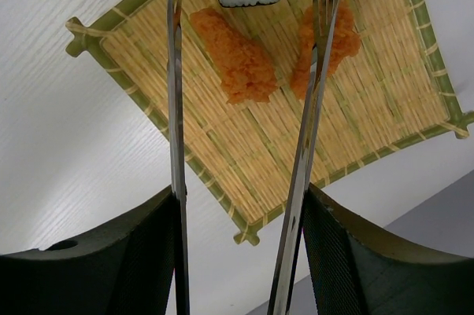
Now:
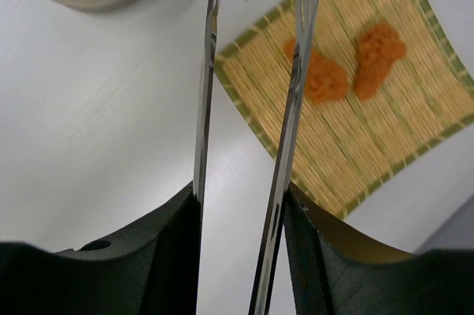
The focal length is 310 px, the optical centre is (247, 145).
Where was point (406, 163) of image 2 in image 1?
[347, 172]
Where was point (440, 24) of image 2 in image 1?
[425, 2]
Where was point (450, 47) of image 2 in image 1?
[432, 35]
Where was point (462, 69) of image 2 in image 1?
[440, 67]
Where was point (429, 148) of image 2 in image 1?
[378, 157]
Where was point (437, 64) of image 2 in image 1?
[409, 56]
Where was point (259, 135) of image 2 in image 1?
[163, 130]
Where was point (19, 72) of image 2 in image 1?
out of view
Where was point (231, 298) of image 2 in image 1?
hidden
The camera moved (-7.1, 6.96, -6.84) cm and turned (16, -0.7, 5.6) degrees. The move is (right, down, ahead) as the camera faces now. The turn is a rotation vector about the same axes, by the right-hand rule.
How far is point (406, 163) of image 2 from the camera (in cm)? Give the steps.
In image 1: (347, 172)
Lens distortion: small
With the camera's turn undone = (347, 172) rotated by (-16, 0.7, -5.6) degrees = (364, 253)
Shift in y = 253 - 163 = 90 px
Pixels from centre = 253 - 145 = 108 px
Depth = (focal length · move down - pixels from centre · move ahead) / shift = (310 · 6.96 - 108 · (-6.84)) / 90 = (2157.6 - (-738.72)) / 90 = 2896.32 / 90 = 32.2 cm
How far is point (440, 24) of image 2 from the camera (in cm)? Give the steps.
In image 1: (425, 2)
Lens distortion: small
With the camera's turn undone = (425, 2) rotated by (-16, 0.7, -5.6) degrees = (404, 82)
Shift in y = 82 - 24 = 58 px
Pixels from centre = 82 - 145 = -63 px
Depth = (focal length · move down - pixels from centre · move ahead) / shift = (310 · 6.96 - (-63) · (-6.84)) / 58 = (2157.6 - 430.92) / 58 = 1726.68 / 58 = 29.8 cm
